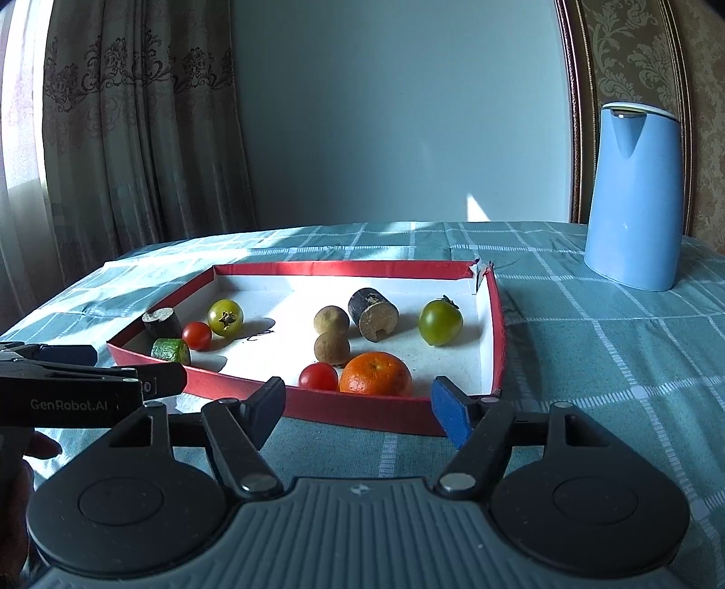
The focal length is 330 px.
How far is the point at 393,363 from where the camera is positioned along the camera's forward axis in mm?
198

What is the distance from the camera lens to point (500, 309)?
0.780 ft

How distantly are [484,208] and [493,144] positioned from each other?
20.9 cm

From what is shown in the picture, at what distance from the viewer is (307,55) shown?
995 millimetres

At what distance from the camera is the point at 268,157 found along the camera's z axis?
1.237m

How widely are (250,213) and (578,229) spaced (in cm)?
122.5

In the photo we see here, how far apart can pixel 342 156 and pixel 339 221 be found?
241 millimetres

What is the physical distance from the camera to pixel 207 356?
27.5 cm

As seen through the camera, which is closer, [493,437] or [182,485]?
[182,485]

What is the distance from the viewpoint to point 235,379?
0.196 m

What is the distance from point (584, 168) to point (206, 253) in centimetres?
93.5

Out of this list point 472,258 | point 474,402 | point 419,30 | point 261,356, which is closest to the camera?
point 474,402

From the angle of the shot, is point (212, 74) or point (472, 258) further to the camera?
point (212, 74)

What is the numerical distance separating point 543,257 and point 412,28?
0.917m

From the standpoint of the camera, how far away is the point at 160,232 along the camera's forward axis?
100.1cm

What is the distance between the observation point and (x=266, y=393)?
10.6cm

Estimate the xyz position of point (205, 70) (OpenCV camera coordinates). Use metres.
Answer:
(-0.598, -0.902, 1.000)

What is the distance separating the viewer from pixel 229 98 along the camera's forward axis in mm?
1151

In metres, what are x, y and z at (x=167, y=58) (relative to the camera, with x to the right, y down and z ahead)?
(-0.644, -0.819, 0.785)

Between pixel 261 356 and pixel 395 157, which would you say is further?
pixel 395 157

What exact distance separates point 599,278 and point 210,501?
1.477ft

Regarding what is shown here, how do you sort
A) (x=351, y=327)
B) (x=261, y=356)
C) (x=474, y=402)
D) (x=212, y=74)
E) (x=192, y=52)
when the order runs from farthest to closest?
(x=212, y=74) > (x=192, y=52) > (x=351, y=327) > (x=261, y=356) > (x=474, y=402)

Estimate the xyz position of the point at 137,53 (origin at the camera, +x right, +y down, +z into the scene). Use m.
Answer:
(-0.726, -0.814, 0.700)
